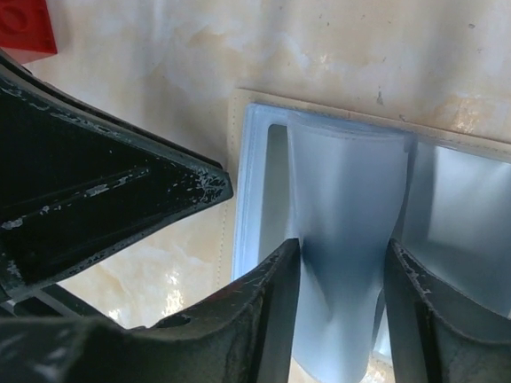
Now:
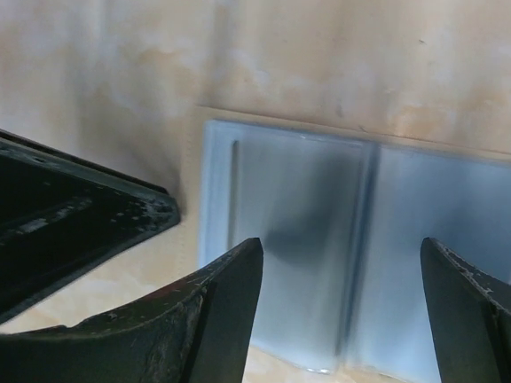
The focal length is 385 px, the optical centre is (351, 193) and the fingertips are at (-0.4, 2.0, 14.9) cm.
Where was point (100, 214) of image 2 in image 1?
[157, 184]
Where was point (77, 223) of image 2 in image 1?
[136, 191]
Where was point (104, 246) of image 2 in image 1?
[159, 213]
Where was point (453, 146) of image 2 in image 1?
[498, 142]
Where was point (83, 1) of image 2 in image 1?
out of view
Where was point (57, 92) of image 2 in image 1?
[122, 71]
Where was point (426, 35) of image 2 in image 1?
[478, 18]
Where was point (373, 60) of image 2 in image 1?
[417, 45]
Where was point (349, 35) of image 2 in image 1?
[395, 17]
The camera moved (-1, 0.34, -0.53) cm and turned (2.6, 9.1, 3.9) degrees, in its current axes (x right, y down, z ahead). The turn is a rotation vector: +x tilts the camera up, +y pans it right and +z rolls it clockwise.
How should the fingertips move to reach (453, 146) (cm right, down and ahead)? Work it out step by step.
Match in image 1: (498, 142)
Lens distortion: small
Corrected for the turn = (498, 142) rotated by (-2.6, -9.1, -3.9) degrees = (428, 154)
Shift in x = 428 - 453 = -25 px
Pixels from centre = 428 - 351 = 77 px
Depth = (focal length * move right - pixels from centre * move ahead) / shift = (385 * (-1) - 77 * (-0.53)) / (-25) = (-385 - (-40.81)) / (-25) = -344.19 / (-25) = 13.8 cm
Right of the camera = (x - centre x) * depth / focal length = (453 - 351) * 13.8 / 385 = 3.7 cm
Down from the camera = (y - centre y) * depth / focal length = (146 - 193) * 13.8 / 385 = -1.7 cm
From the fingertips = (right, down, depth) - fingertips = (3.7, -1.7, 13.8) - (-0.4, 2.0, 14.9) = (4.1, -3.7, -1.1) cm
Between the fingers? no
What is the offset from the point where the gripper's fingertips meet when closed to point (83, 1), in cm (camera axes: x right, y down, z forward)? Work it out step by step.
Match in image 1: out of view, so can't triangulate
Estimated depth: about 17.1 cm
Right of the camera: about -12.1 cm
Down from the camera: about -8.7 cm
From the fingertips = (right, down, depth) - fingertips = (-12.1, -8.7, 17.1) - (-0.4, 2.0, 14.9) = (-11.7, -10.7, 2.2) cm
Between the fingers? no
